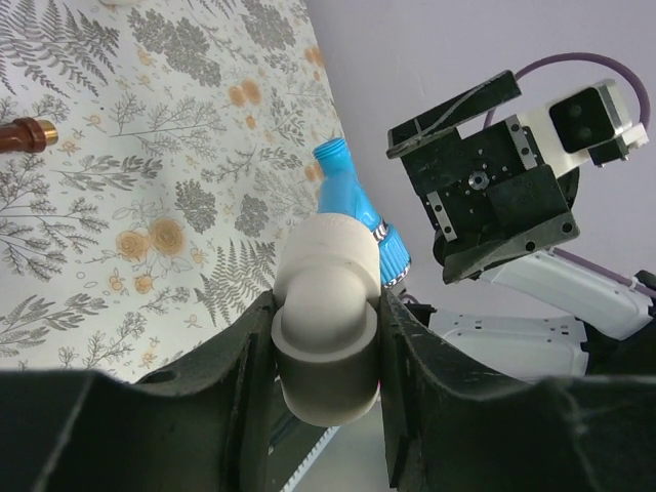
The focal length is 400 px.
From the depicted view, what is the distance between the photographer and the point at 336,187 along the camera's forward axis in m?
0.195

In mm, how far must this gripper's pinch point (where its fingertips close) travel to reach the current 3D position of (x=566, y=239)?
230

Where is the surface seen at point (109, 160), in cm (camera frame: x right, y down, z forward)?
(-21.4, -8.2, 37.9)

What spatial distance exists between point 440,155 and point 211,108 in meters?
0.325

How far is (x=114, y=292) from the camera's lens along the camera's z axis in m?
0.356

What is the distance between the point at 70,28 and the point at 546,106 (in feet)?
1.410

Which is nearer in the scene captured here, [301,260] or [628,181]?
[301,260]

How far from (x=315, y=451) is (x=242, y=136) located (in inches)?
17.20

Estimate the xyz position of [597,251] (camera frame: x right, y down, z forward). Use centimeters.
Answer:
(48.4, 0.8, 73.3)

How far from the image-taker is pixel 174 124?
0.456 metres

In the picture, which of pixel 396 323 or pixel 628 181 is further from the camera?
pixel 628 181

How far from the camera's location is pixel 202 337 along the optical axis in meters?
0.426

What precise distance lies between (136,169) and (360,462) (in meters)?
0.521

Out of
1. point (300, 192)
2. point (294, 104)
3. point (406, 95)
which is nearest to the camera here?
point (300, 192)

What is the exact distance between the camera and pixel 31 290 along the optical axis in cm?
30.2

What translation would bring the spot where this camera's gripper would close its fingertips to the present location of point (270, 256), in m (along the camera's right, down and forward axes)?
(-0.085, -0.007, 0.398)

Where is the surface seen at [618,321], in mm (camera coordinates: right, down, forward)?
(311, 81, 435)

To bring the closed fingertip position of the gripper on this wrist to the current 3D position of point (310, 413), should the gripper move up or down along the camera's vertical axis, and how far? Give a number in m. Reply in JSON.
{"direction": "down", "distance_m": 0.032}

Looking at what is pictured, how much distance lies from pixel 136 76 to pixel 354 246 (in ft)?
1.334

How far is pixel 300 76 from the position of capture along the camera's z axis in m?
0.732

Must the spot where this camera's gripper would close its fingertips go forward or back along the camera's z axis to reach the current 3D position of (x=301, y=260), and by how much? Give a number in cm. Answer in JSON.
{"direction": "back", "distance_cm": 1.8}

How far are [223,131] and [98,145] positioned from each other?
17.8cm

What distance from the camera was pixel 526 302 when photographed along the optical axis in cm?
81.5

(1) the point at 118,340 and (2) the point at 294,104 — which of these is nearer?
(1) the point at 118,340

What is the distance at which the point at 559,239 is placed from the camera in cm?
29.7

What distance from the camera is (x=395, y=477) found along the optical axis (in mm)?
98

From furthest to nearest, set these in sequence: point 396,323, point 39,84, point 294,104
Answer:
point 294,104 > point 39,84 > point 396,323
